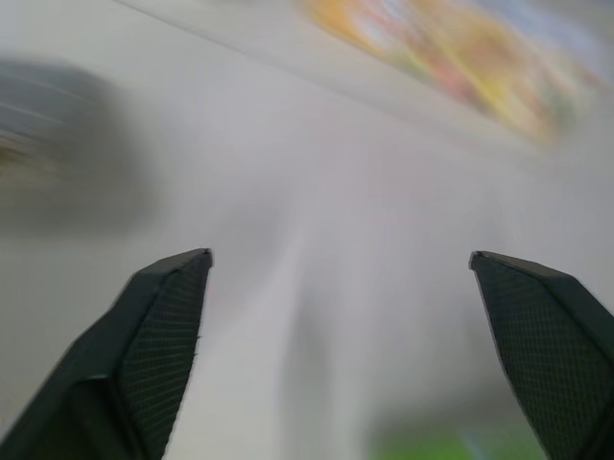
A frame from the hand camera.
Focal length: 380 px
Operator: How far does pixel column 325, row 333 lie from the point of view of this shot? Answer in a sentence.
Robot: The camera is 161 millimetres from pixel column 325, row 333.
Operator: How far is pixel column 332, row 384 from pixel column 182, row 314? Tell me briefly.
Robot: Close to 92 millimetres.
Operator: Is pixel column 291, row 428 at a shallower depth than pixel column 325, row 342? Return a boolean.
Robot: True
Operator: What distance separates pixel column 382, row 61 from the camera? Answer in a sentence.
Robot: I'd say 286 millimetres.
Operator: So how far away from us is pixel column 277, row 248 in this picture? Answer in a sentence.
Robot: I'd say 177 millimetres.
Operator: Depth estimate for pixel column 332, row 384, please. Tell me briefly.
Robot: Roughly 151 millimetres.
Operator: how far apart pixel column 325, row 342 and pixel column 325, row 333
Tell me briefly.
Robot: About 4 millimetres apart.
